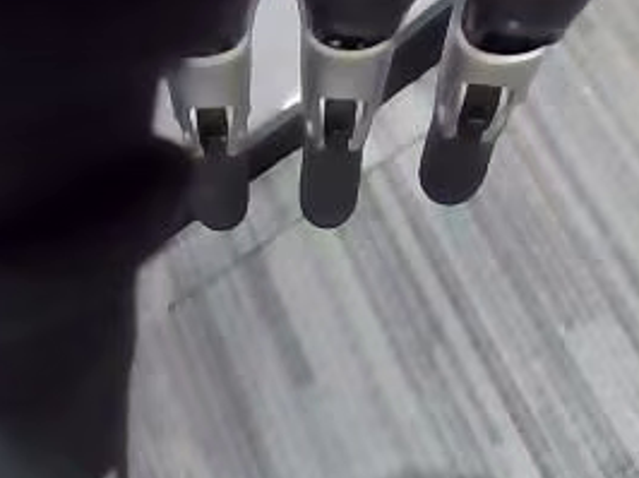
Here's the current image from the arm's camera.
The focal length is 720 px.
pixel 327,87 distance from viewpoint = 0.121 meters
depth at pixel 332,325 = 0.700 meters
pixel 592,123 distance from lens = 0.678 meters
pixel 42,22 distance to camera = 0.053 meters
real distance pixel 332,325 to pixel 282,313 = 0.058 meters
